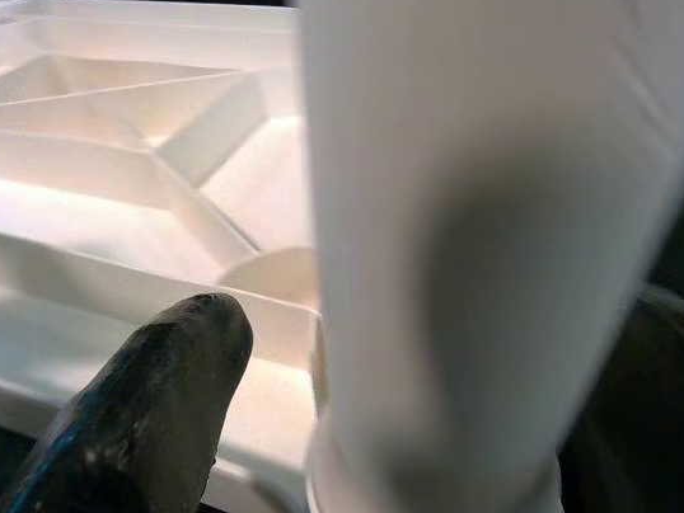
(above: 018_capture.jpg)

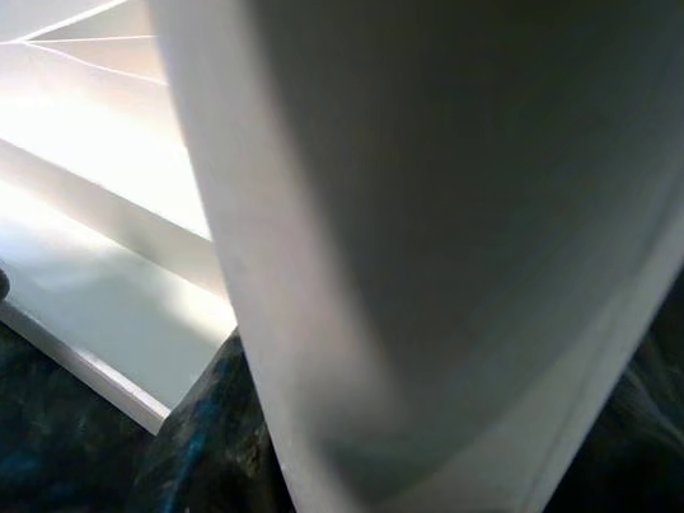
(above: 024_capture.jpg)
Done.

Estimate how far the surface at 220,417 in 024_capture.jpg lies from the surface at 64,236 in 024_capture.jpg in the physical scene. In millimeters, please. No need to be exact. Around 147 millimeters, point to point.
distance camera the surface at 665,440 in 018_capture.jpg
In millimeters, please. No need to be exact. Estimated at 71 millimeters.
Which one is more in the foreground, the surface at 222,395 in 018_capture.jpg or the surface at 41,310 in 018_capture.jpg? The surface at 222,395 in 018_capture.jpg is nearer the lens.
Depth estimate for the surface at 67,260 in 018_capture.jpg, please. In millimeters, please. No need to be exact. Somewhere near 147 millimeters.
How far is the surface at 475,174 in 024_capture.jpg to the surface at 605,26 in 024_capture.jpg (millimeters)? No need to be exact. Roughly 14 millimeters in a straight line.
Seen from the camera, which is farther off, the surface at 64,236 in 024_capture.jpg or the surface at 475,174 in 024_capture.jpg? Farther: the surface at 64,236 in 024_capture.jpg
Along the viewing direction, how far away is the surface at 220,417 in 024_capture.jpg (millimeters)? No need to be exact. The surface at 220,417 in 024_capture.jpg sits about 61 millimeters away.
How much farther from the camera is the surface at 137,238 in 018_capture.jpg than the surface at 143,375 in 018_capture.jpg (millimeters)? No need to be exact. 116 millimeters, approximately.
